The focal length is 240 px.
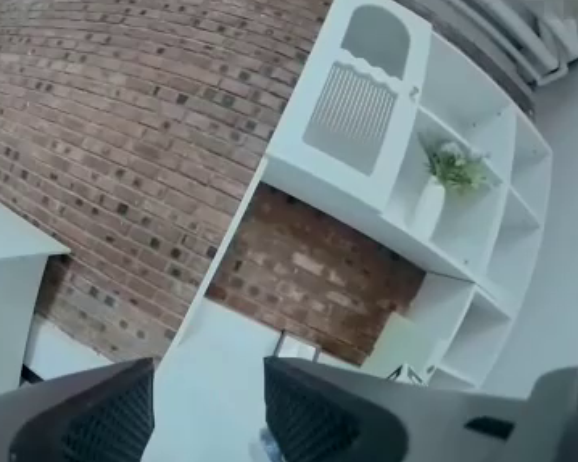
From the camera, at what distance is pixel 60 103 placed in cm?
70.9

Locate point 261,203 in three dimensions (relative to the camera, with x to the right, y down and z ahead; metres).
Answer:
(-0.096, -0.100, 0.888)

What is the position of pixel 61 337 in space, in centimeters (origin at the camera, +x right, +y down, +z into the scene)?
(-96.5, 49.1, 71.1)

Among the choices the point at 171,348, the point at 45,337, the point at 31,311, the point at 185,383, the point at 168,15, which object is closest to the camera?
the point at 185,383

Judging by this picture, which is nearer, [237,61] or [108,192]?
[108,192]

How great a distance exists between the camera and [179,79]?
0.82m

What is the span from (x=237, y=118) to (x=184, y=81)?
27.6cm

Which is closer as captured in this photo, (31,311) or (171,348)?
(171,348)

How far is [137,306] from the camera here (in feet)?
2.63

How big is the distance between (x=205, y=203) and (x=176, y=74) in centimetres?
55.8

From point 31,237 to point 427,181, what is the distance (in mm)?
1452

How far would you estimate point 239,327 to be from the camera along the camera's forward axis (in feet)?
2.59

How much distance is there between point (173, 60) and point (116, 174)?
1.780ft

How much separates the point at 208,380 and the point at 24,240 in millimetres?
819

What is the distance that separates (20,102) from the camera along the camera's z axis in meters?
0.65

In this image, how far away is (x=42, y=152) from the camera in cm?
69.6

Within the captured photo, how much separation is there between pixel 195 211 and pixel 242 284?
0.32m

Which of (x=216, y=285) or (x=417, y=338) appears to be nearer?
(x=417, y=338)

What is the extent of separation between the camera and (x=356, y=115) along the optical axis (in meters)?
0.59

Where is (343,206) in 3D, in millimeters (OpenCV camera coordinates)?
(154, -67, 709)

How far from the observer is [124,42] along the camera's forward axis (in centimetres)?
76.6

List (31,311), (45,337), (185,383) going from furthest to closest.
(45,337) → (31,311) → (185,383)

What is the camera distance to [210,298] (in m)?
0.86
